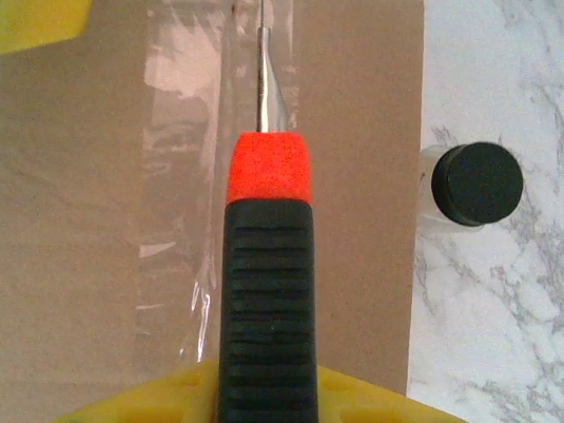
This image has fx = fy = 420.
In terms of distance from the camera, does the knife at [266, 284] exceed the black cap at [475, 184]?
No.
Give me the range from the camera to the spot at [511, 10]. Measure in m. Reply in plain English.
The estimated depth of the spot at [511, 10] from the camera is 0.344 m.
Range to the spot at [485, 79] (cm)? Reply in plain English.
The spot at [485, 79] lies at roughly 33.6 cm from the camera.
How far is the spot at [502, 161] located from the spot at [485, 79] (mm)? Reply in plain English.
The real-world distance between the spot at [502, 161] and the spot at [485, 79] is approximately 154 mm.
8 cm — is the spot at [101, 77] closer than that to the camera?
No.
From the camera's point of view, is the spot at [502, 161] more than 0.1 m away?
Yes.
